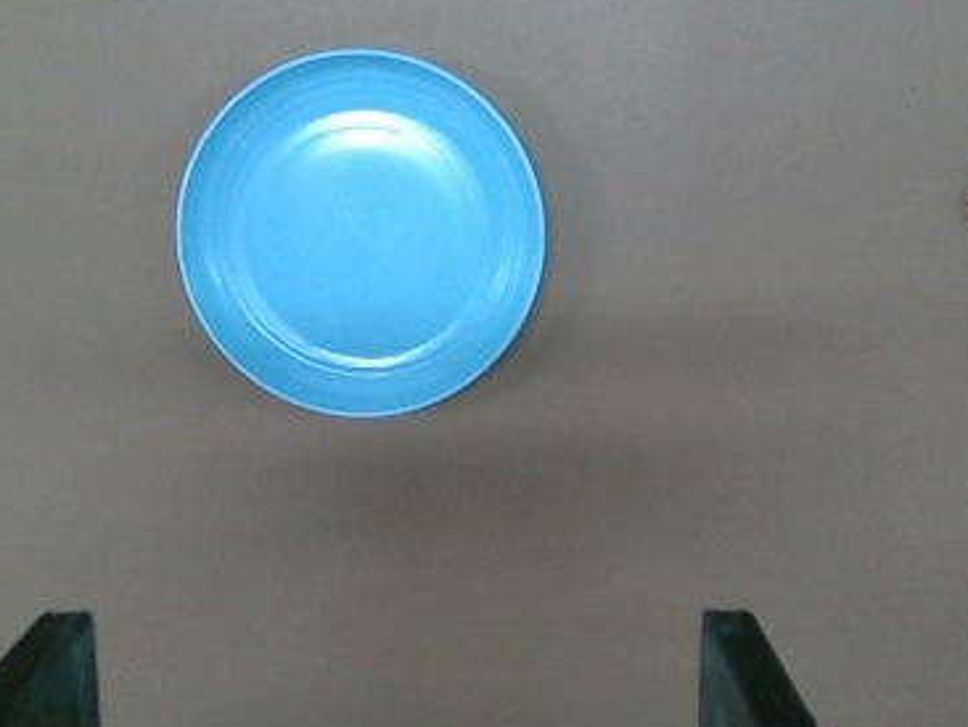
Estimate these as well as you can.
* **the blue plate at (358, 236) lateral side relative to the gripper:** left
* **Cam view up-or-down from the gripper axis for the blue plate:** up
